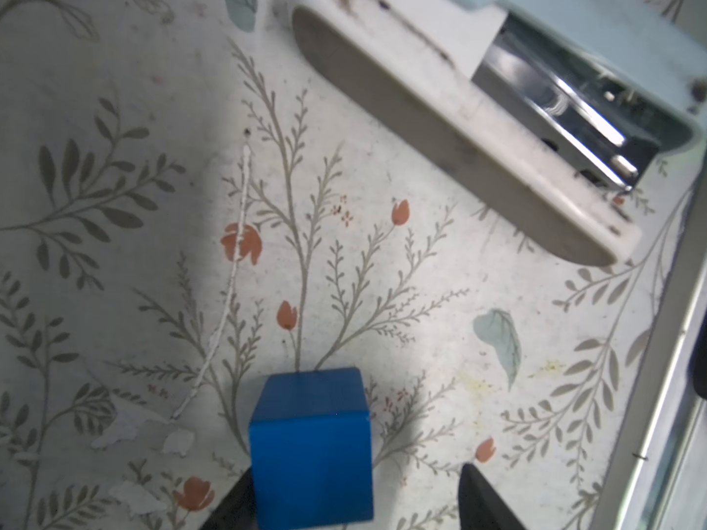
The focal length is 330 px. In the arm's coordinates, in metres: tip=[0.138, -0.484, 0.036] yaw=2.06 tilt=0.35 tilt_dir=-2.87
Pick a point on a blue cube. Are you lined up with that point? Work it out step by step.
Blue cube: pixel (312, 455)
Where the gripper would land: (357, 487)
Gap right in the image ≈ -0.013 m
Gap up in the image ≈ 0.015 m
Image right, in the arm's axes = (cos(yaw), sin(yaw)) = (cos(2.06), sin(2.06)) = (-0.470, 0.883)
Image up, in the arm's axes = (-sin(yaw), cos(yaw)) = (-0.883, -0.470)
Move = gap right · image right + gap up · image up = -0.013 · (-0.470, 0.883) + 0.015 · (-0.883, -0.470) = (-0.007, -0.019) m
New position = tip + move = (0.138, -0.484) + (-0.007, -0.019) = (0.131, -0.503) m
Length of the move = √((-0.007)² + (-0.019)²) = 0.02025 m
Lined up (within 0.02 m)? 0.02025 ≥ 0.02, so no
